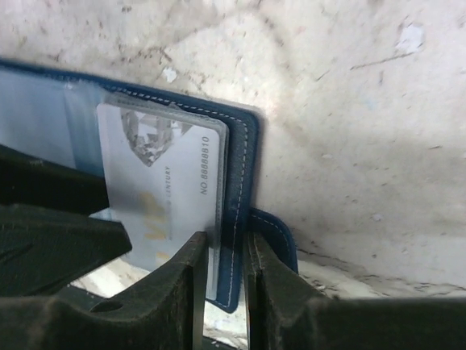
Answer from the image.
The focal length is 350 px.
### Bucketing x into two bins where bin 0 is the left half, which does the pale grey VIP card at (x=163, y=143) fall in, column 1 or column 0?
Column 0

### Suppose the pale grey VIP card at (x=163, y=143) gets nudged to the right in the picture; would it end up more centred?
Yes

